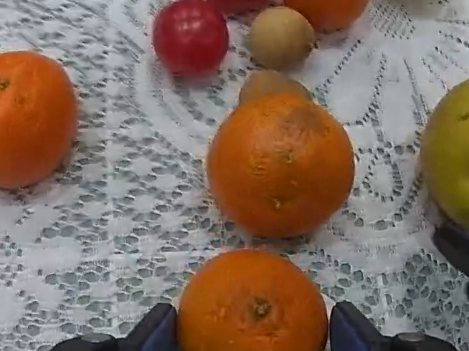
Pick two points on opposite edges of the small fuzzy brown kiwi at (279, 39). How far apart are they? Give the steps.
True size ≈ 2.6 cm
Opposite edges: (253, 20), (305, 58)
Size in the image = √((305 − 253)² + (58 − 20)²) = 64 px
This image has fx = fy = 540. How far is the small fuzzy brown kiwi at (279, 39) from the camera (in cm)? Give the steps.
Distance from the camera = focal length × true size / size in the image = 540 × 2.6 / 64 = 21.9 cm
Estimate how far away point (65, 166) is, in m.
0.187
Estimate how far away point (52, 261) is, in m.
0.171
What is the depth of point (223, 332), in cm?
13.8
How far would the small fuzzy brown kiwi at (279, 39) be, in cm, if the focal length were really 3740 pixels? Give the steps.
Distance from the camera = focal length × true size / size in the image = 3740 × 2.6 / 64 = 151.9 cm
